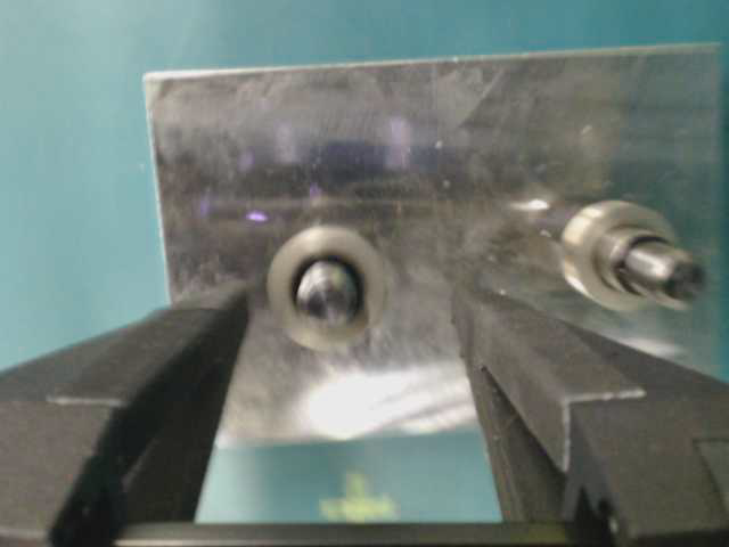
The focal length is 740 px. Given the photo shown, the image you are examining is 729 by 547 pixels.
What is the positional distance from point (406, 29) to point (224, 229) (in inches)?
3.07

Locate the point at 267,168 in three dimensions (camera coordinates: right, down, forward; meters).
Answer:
(-0.024, -0.030, 0.190)

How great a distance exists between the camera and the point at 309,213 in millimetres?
193

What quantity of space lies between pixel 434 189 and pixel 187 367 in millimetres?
98

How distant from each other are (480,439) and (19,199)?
0.16m

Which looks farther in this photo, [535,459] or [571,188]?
[571,188]

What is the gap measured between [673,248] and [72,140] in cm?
16.2

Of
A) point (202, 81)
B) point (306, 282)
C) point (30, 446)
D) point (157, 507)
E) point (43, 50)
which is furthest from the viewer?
point (43, 50)

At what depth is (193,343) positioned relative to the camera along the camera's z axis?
11.7 cm

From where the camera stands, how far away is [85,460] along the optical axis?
0.08 m

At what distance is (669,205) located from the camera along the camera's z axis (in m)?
0.20

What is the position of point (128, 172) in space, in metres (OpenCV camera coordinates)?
(-0.067, -0.032, 0.214)

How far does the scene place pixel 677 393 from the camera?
0.09 metres

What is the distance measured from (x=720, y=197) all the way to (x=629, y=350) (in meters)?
0.14

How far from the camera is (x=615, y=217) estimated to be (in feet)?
0.56

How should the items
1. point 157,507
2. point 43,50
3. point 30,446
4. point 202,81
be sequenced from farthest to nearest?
point 43,50
point 202,81
point 157,507
point 30,446

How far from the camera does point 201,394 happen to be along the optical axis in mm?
131

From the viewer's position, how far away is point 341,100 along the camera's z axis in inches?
7.41

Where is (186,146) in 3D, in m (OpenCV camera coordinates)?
(-0.044, -0.035, 0.188)

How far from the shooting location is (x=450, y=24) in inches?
8.31

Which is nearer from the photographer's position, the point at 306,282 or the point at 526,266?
the point at 306,282

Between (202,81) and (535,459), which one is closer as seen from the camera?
(535,459)
